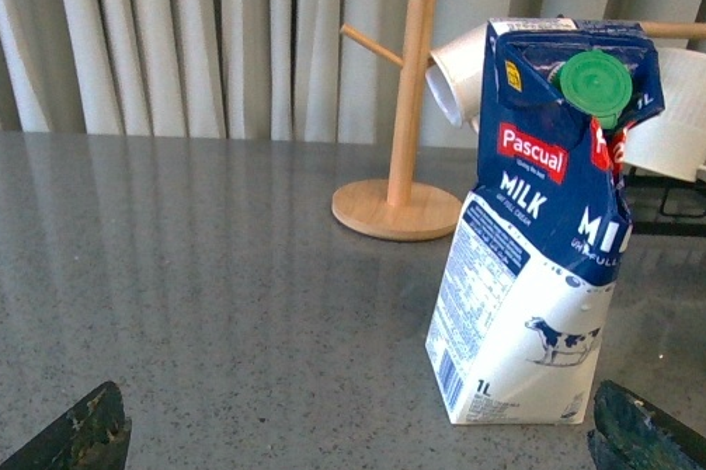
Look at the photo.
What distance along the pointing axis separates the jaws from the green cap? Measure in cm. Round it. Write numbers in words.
Fifteen centimetres
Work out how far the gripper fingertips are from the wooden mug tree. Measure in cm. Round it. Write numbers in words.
Forty-five centimetres
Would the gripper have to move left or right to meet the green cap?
Right
